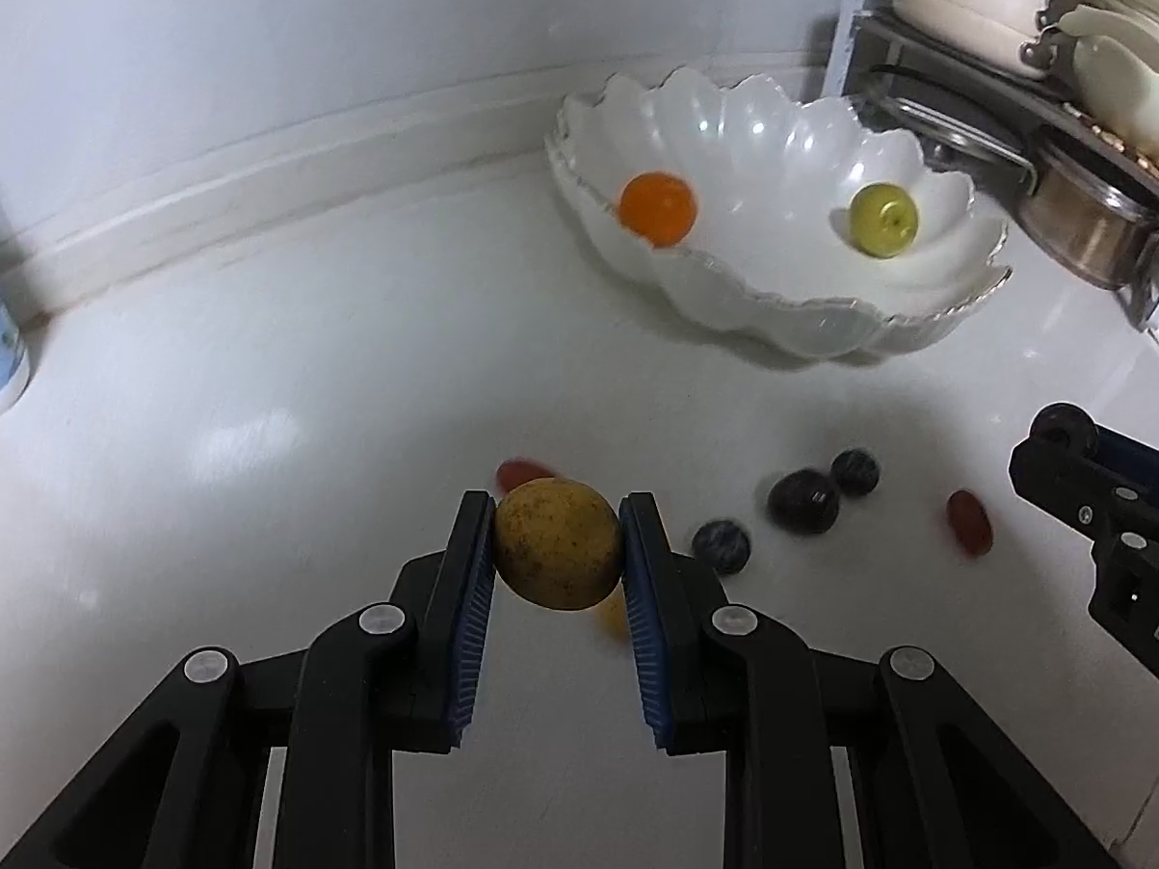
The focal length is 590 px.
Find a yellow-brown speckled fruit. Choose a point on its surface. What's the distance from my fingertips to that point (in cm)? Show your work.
Where the fingertips would meet: pixel (556, 512), depth ≈ 13.1 cm
Yellow-brown speckled fruit: pixel (558, 540), depth ≈ 10.1 cm
Ahead = object depth - fingertip depth = 10.1 - 13.1 = -3.0 cm
Right of the fingertips ≈ 0.0 cm
Down from the fingertips ≈ -0.3 cm
Total distance = sqrt(ahead^2 + right^2 + down^2) = sqrt((-3.0)^2 + 0.0^2 + (-0.3)^2) = 3.0 cm
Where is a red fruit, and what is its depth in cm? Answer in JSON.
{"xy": [970, 522], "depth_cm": 20.4}
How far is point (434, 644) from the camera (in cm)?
7.0
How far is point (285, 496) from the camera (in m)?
0.222
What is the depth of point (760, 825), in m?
0.040
